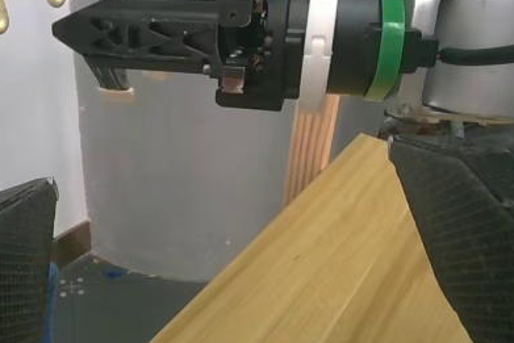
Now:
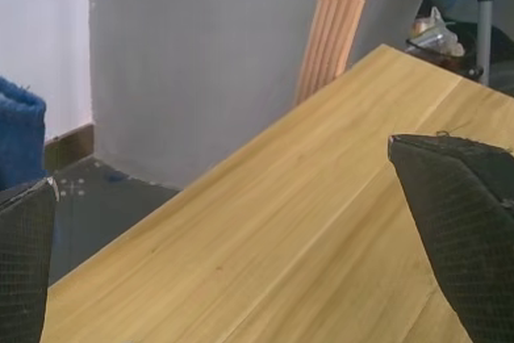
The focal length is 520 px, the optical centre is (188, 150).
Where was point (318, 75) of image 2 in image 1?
[304, 173]
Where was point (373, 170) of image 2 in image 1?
[368, 264]
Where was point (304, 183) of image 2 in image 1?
[303, 284]
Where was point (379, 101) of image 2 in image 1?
[364, 192]
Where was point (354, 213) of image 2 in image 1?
[355, 311]
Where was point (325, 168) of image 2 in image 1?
[322, 267]
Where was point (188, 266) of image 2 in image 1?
out of view
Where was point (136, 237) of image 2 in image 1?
out of view
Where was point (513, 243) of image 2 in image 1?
on the gripper
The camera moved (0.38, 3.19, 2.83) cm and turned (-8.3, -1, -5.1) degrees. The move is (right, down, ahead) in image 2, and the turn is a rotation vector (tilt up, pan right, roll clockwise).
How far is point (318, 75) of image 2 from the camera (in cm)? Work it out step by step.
Match in image 1: (304, 173)
Lens distortion: small
Without the rotation = (304, 173) rotated by (8.3, 1, 5.1) degrees = (315, 108)
Parallax in y = 108 - 75 = 33 px
Pixels from centre = 108 - 150 = -42 px
Depth = (focal length × move down - pixels from centre × move ahead) / parallax = (520 × 3.19 - (-42) × 2.83) / 33 = (1658.8 - (-118.86)) / 33 = 1777.66 / 33 = 53.9 cm
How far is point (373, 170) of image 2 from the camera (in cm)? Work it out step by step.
Match in image 1: (368, 264)
Lens distortion: small
Without the rotation = (368, 264) rotated by (8.3, 1, 5.1) degrees = (367, 203)
Parallax in y = 203 - 170 = 33 px
Pixels from centre = 203 - 150 = 53 px
Depth = (focal length × move down - pixels from centre × move ahead) / parallax = (520 × 3.19 - 53 × 2.83) / 33 = (1658.8 - 149.99) / 33 = 1508.81 / 33 = 45.7 cm
